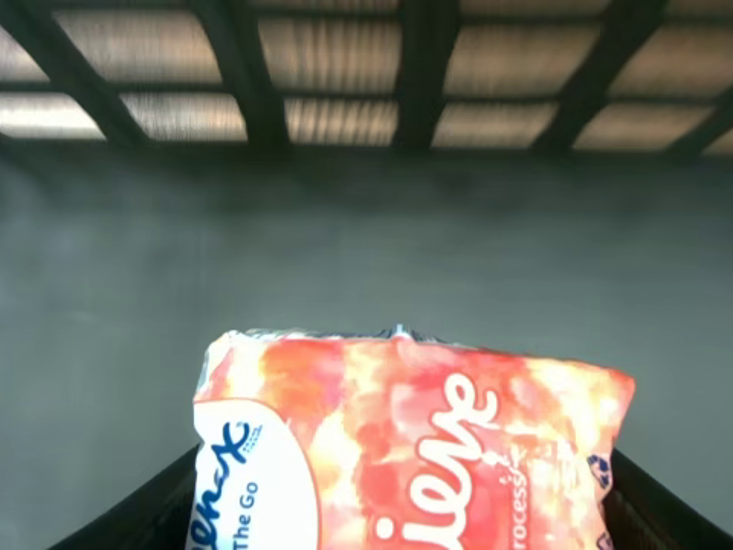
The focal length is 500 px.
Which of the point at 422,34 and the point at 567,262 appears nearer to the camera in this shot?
the point at 422,34

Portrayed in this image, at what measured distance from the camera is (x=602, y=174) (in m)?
0.139

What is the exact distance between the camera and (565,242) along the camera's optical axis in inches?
5.41

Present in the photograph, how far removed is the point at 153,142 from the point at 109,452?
0.083 m

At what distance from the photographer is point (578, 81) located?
10.9 cm

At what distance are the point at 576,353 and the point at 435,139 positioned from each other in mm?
71

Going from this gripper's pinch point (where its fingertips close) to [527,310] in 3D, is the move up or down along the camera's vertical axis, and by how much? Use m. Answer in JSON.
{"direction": "up", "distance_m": 0.024}

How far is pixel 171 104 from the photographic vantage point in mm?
121

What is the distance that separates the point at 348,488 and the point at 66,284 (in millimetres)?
108

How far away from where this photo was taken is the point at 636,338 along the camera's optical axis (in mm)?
133

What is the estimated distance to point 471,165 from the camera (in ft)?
0.463

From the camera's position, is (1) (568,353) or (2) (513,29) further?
(1) (568,353)

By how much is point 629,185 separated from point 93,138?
149mm

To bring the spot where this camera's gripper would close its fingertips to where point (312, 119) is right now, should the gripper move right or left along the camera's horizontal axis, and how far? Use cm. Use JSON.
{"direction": "left", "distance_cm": 2.0}

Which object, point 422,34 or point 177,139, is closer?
point 422,34

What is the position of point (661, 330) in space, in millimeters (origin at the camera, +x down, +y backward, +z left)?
(16, -133, -84)

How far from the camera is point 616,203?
0.138m

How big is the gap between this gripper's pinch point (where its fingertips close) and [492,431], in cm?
2.5

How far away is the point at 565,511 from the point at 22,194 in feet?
0.510

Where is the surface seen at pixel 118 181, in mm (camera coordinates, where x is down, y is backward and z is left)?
(-26, -144, 69)

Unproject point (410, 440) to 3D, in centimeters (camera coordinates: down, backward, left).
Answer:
(2.5, -7.5, -0.7)

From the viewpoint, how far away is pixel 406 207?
0.141 metres

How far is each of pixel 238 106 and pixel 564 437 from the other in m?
0.101

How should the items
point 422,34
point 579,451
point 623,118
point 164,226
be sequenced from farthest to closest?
1. point 164,226
2. point 623,118
3. point 422,34
4. point 579,451

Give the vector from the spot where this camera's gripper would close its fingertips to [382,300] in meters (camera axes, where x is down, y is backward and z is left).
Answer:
(-0.027, -0.042, 0.002)

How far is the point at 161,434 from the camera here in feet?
0.437

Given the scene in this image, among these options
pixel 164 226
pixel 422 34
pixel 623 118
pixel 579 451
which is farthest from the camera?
pixel 164 226
